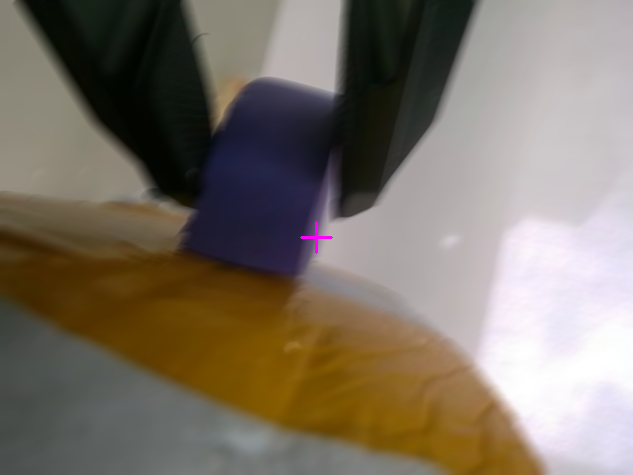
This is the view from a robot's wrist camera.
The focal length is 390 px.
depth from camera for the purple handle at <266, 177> about 0.079 metres
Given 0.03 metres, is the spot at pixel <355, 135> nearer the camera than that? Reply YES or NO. NO
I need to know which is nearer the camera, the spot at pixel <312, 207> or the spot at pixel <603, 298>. the spot at pixel <312, 207>
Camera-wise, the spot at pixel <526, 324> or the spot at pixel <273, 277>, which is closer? the spot at pixel <273, 277>
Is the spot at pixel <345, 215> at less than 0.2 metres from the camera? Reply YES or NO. YES
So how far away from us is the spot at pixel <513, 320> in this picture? about 0.437 metres
